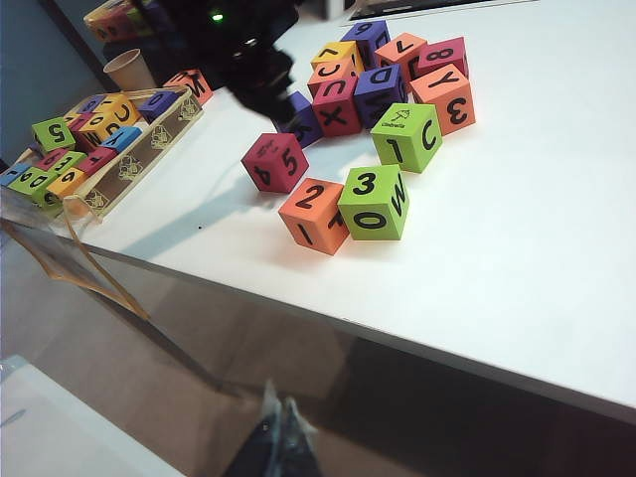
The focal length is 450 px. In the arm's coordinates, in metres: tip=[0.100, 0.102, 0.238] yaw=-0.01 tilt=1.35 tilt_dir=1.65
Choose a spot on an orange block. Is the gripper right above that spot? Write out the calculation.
Orange block: pixel (310, 214)
Where the gripper would land: below the image
Gap right in the image ≈ -0.077 m
Gap up in the image ≈ 0.270 m
Image right, in the arm's axes = (cos(yaw), sin(yaw)) = (cos(-0.01), sin(-0.01)) = (1.000, -0.010)
Image up, in the arm's axes = (-sin(yaw), cos(yaw)) = (0.010, 1.000)
Move = gap right × image right + gap up × image up = -0.077 × (1.000, -0.010) + 0.270 × (0.010, 1.000) = (-0.074, 0.271) m
Goal = tip + move = (0.100, 0.102) + (-0.074, 0.271) = (0.026, 0.373) m
Length of the move = √((-0.074)² + 0.271²) = 0.281 m
Lined up (within 0.02 m)? 0.281 ≥ 0.02, so no
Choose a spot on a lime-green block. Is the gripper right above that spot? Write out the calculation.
Lime-green block: pixel (407, 134)
Where the gripper would land: below the image
Gap right in the image ≈ 0.024 m
Gap up in the image ≈ 0.350 m
Image right, in the arm's axes = (cos(yaw), sin(yaw)) = (cos(-0.01), sin(-0.01)) = (1.000, -0.010)
Image up, in the arm's axes = (-sin(yaw), cos(yaw)) = (0.010, 1.000)
Move = gap right × image right + gap up × image up = 0.024 × (1.000, -0.010) + 0.350 × (0.010, 1.000) = (0.028, 0.350) m
Goal = tip + move = (0.100, 0.102) + (0.028, 0.350) = (0.128, 0.452) m
Length of the move = √(0.028² + 0.350²) = 0.351 m
Lined up (within 0.02 m)? 0.351 ≥ 0.02, so no
